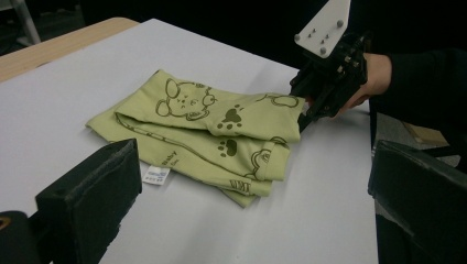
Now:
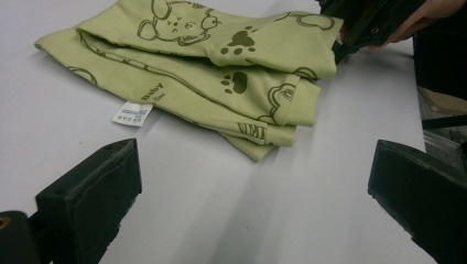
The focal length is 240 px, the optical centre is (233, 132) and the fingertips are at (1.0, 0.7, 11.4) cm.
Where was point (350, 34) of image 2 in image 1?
[312, 108]
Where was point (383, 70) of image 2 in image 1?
[345, 127]
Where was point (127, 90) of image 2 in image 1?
[151, 157]
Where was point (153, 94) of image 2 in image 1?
[170, 159]
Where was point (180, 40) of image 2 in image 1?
[187, 115]
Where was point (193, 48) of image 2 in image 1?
[197, 123]
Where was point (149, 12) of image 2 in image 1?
[163, 93]
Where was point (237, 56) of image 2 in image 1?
[229, 130]
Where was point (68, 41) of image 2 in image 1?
[107, 120]
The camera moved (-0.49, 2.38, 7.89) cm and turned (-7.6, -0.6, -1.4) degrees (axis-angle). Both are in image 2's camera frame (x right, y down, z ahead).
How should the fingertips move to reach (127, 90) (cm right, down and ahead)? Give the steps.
Match in image 1: (151, 157)
Lens distortion: small
Corrected for the turn = (151, 157) rotated by (7.6, 0.6, 1.4) degrees = (154, 123)
Shift in y = 123 - 90 = 33 px
Pixels from centre = 123 - 132 = -9 px
Depth = (focal length * move down - pixels from centre * move ahead) / shift = (240 * 2.38 - (-9) * 7.89) / 33 = (571.2 - (-71.01)) / 33 = 642.21 / 33 = 19.5 cm
Right of the camera = (x - centre x) * depth / focal length = (127 - 233) * 19.5 / 240 = -8.6 cm
Down from the camera = (y - centre y) * depth / focal length = (90 - 132) * 19.5 / 240 = -3.4 cm
From the fingertips = (right, down, depth) - fingertips = (-8.6, -3.4, 19.5) - (1.0, 0.7, 11.4) = (-9.6, -4.1, 8.1) cm
Between the fingers? no
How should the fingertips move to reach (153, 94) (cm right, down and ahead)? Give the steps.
Match in image 1: (170, 159)
Lens distortion: small
Corrected for the turn = (170, 159) rotated by (7.6, 0.6, 1.4) degrees = (173, 126)
Shift in y = 126 - 94 = 32 px
Pixels from centre = 126 - 132 = -6 px
Depth = (focal length * move down - pixels from centre * move ahead) / shift = (240 * 2.38 - (-6) * 7.89) / 32 = (571.2 - (-47.34)) / 32 = 618.54 / 32 = 19.3 cm
Right of the camera = (x - centre x) * depth / focal length = (153 - 233) * 19.3 / 240 = -6.4 cm
Down from the camera = (y - centre y) * depth / focal length = (94 - 132) * 19.3 / 240 = -3.1 cm
From the fingertips = (right, down, depth) - fingertips = (-6.4, -3.1, 19.3) - (1.0, 0.7, 11.4) = (-7.4, -3.8, 7.9) cm
Between the fingers? no
